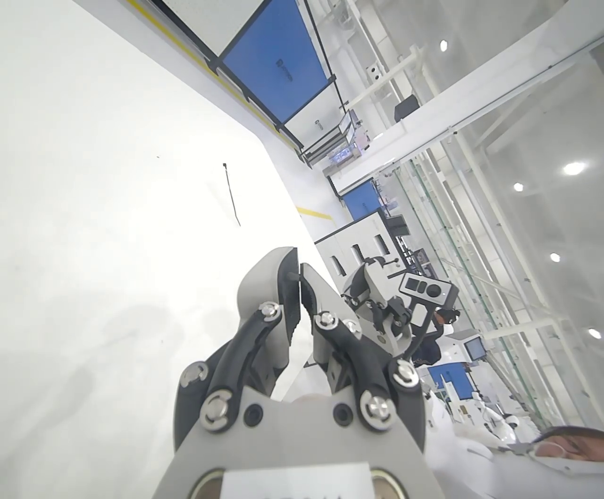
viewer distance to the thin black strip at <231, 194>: 39.0cm
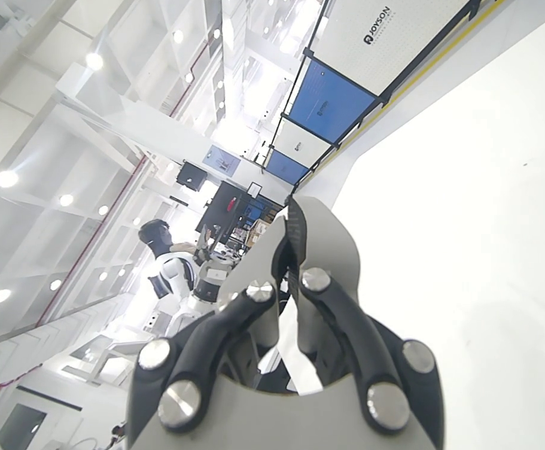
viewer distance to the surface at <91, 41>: 447.7cm
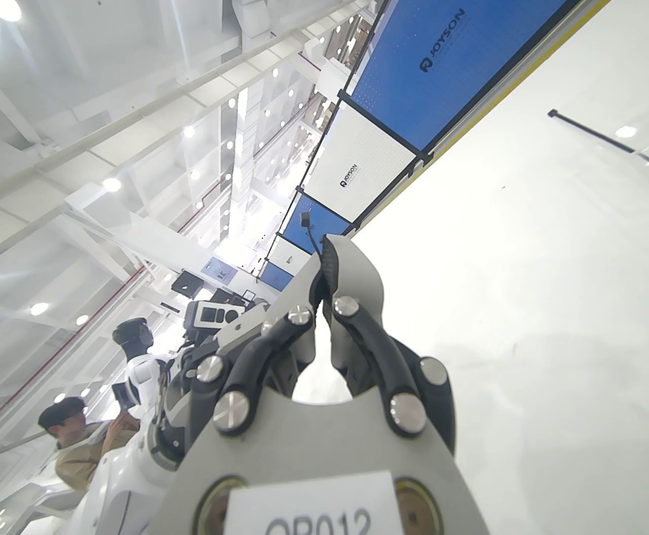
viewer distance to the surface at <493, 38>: 156.5cm
